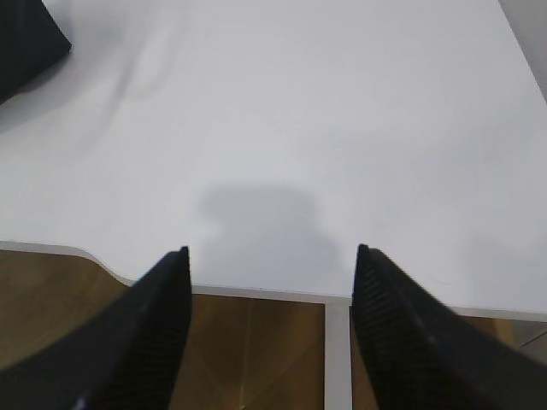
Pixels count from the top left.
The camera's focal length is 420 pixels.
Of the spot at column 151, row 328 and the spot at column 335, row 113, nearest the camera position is the spot at column 151, row 328.
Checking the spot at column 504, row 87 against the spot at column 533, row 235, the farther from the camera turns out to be the spot at column 504, row 87.
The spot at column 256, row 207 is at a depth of three hundred sixty-three millimetres.
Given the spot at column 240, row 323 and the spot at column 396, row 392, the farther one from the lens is the spot at column 240, row 323.
